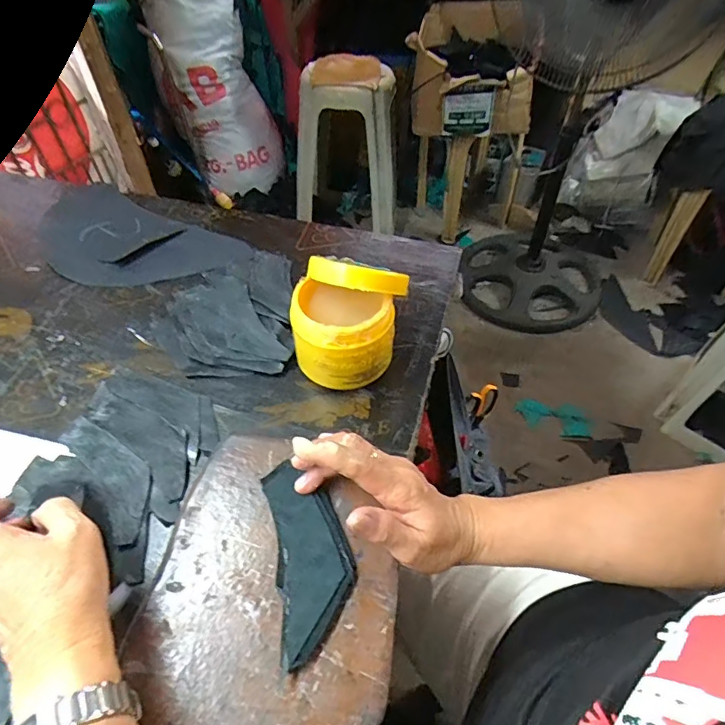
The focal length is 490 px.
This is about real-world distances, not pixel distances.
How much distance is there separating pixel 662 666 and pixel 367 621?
172mm

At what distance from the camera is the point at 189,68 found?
1673 mm

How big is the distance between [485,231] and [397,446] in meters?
1.518

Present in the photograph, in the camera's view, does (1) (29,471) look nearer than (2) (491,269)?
Yes

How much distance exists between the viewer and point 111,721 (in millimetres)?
251

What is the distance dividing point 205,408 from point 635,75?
119.2 centimetres

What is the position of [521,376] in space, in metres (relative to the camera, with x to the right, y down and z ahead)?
(0.445, 0.038, 1.376)

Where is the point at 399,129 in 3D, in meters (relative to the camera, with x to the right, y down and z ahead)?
(0.141, -0.879, 1.845)

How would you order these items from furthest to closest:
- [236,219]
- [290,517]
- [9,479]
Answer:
[236,219], [9,479], [290,517]

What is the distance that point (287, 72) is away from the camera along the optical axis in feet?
6.513

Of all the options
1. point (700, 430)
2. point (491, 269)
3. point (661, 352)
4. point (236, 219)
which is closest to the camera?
point (236, 219)

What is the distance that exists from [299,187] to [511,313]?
84.6cm

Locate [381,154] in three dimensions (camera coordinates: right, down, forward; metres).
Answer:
(0.059, -0.662, 1.557)

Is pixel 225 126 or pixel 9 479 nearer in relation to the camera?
pixel 9 479

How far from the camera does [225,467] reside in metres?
0.411

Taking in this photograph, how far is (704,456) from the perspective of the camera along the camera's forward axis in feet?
3.836

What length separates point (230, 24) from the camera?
1.687 m

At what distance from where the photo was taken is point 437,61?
129.0 centimetres

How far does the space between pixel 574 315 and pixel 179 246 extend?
1.251m

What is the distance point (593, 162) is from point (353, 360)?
1477 millimetres

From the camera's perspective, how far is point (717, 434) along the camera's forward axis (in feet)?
3.909

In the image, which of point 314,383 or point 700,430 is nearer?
point 314,383

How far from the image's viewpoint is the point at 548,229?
1737 mm
